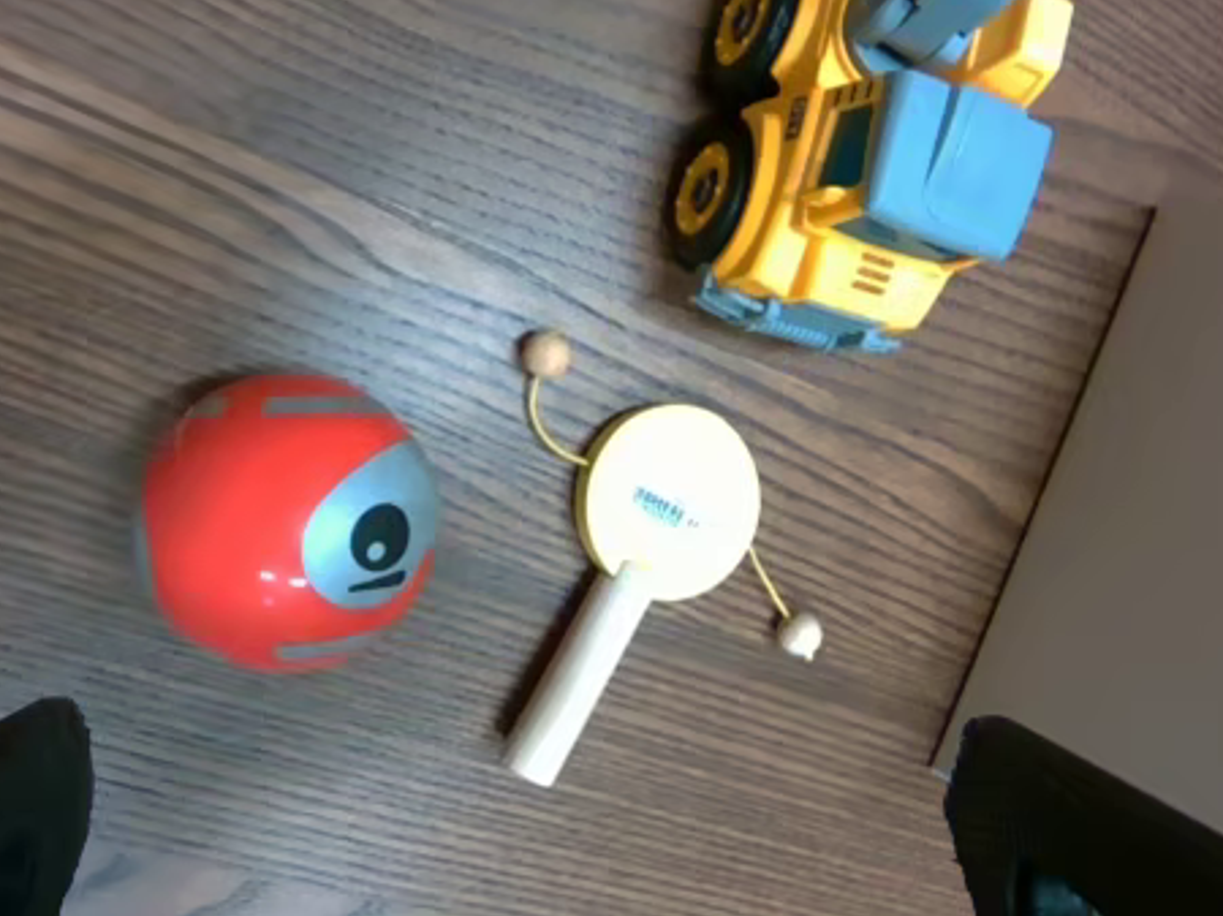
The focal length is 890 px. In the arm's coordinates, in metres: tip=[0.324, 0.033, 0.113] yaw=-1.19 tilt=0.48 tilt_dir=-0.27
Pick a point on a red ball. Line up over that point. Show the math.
Red ball: at (289, 498)
Going straight down, the gripper lands at: (405, 580)
Gap right in the image: about -0.020 m
Gap up in the image: about 0.017 m
Image right, in the arm's axes = (cos(yaw), sin(yaw)) = (cos(-1.19), sin(-1.19)) = (0.372, -0.928)
Image up, in the arm's axes = (-sin(yaw), cos(yaw)) = (0.928, 0.372)
Move = gap right * image right + gap up * image up = -0.020 * (0.372, -0.928) + 0.017 * (0.928, 0.372) = (0.008, 0.025) m
New position = tip + move = (0.324, 0.033) + (0.008, 0.025) = (0.332, 0.058) m
Length of the move = sqrt(0.008^2 + 0.025^2) = 0.026 m
Already lined up (within 0.02 m)? 0.026 >= 0.02, so no
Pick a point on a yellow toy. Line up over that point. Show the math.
Yellow toy: at (857, 186)
Going straight down, the gripper lands at: (405, 580)
Gap right in the image: about 0.090 m
Gap up in the image: about 0.076 m
Image right, in the arm's axes = (cos(yaw), sin(yaw)) = (cos(-1.19), sin(-1.19)) = (0.372, -0.928)
Image up, in the arm's axes = (-sin(yaw), cos(yaw)) = (0.928, 0.372)
Move = gap right * image right + gap up * image up = 0.090 * (0.372, -0.928) + 0.076 * (0.928, 0.372) = (0.104, -0.055) m
New position = tip + move = (0.324, 0.033) + (0.104, -0.055) = (0.428, -0.022) m
Length of the move = sqrt(0.104^2 + (-0.055)^2) = 0.118 m
Already lined up (within 0.02 m)? 0.118 >= 0.02, so no
